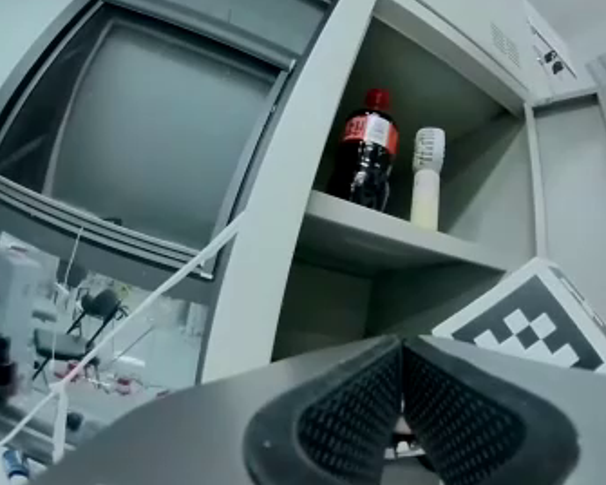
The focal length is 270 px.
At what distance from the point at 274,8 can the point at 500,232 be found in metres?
1.602

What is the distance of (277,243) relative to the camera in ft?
0.496

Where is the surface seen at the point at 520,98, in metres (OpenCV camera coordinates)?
(0.277, -0.195, 0.253)

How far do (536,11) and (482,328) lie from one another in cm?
83.0

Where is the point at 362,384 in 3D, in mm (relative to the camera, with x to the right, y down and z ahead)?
(17, 48, 86)

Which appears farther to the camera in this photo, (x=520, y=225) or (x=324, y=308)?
(x=324, y=308)

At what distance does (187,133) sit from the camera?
99.9 cm

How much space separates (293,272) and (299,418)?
1.709 ft

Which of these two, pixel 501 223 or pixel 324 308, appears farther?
pixel 324 308

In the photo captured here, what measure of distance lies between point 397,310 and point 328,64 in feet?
1.437

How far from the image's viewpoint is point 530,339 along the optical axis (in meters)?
0.087

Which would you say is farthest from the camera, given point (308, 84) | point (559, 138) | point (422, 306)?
point (422, 306)

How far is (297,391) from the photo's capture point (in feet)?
0.251

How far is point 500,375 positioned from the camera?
63mm

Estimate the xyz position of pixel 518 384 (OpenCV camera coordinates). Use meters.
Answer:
(0.056, 0.043, 0.056)

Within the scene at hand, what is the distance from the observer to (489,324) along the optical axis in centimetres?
10.2

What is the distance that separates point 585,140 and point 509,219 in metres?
0.143

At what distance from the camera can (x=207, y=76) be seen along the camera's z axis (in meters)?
1.018

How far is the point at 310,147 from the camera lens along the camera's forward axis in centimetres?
16.4

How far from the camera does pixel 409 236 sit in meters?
0.240

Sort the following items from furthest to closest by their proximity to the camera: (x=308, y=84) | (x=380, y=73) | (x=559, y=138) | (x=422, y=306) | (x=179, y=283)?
1. (x=179, y=283)
2. (x=422, y=306)
3. (x=380, y=73)
4. (x=559, y=138)
5. (x=308, y=84)

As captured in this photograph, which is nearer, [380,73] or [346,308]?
[380,73]

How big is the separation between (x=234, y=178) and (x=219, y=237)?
49.2 centimetres
